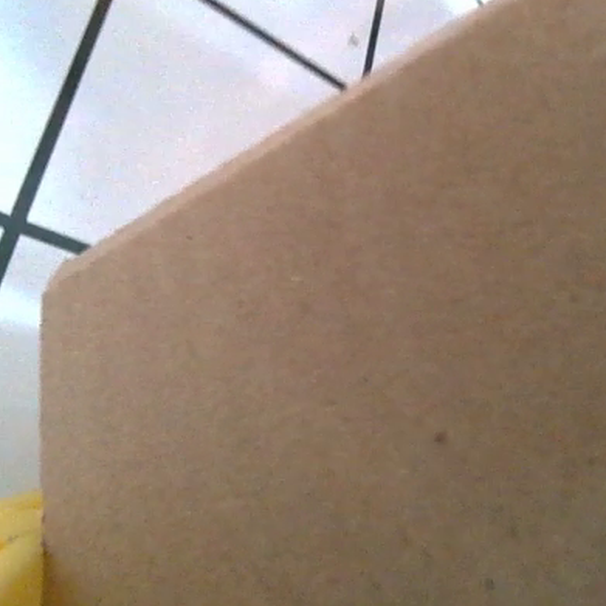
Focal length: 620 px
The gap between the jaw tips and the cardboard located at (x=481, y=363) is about 2.1 in.
